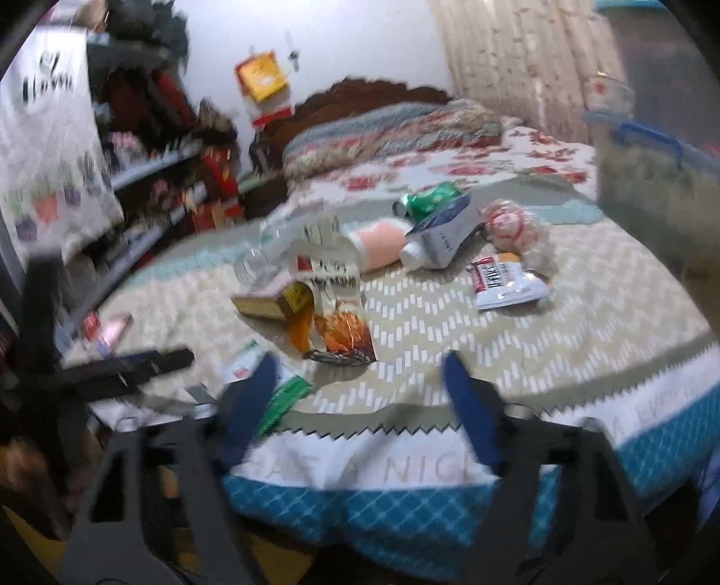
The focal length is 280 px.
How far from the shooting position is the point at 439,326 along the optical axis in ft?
0.79

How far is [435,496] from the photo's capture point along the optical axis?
0.419 ft

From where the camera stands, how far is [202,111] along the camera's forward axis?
164.0 centimetres

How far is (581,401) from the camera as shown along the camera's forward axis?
0.466 ft

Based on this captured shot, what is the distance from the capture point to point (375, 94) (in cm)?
191.8

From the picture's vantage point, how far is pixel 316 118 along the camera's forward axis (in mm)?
1981

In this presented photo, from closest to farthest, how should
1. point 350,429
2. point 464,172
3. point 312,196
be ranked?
point 350,429, point 464,172, point 312,196

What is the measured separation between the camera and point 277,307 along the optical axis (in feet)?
0.79

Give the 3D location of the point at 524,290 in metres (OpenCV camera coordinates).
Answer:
(0.154, 0.001, 0.226)

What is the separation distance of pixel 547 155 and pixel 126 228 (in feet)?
6.77

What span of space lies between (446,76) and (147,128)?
242.2cm

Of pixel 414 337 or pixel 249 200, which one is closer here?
pixel 414 337

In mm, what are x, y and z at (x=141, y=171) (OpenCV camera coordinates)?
(-1269, -681, 1125)

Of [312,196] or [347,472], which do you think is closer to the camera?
[347,472]

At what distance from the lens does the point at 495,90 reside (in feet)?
4.55

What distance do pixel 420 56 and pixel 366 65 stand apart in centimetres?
50.3

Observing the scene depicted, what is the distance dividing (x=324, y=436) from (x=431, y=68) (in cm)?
273.4

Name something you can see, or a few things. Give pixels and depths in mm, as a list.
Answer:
- green can (428, 200): 384 mm
- red-white wrapper (504, 281): 242 mm
- pink cup (383, 243): 317 mm
- orange snack bag (342, 333): 224 mm
